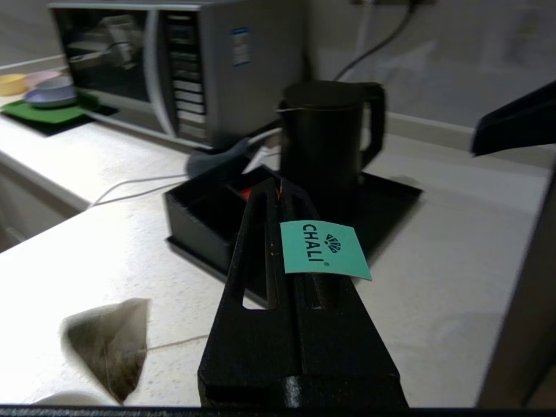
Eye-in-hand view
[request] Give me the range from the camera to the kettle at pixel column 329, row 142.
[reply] Approx. 20.3 inches.
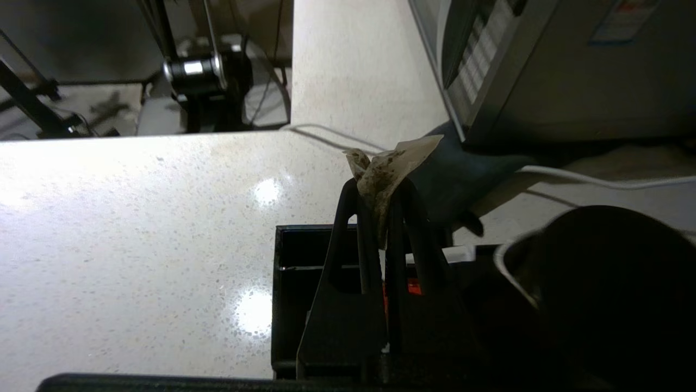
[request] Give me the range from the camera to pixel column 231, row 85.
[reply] Approx. 49.8 inches.
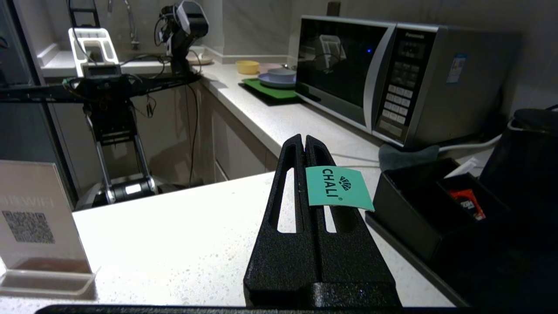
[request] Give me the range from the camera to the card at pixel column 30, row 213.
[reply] Approx. 11.2 inches.
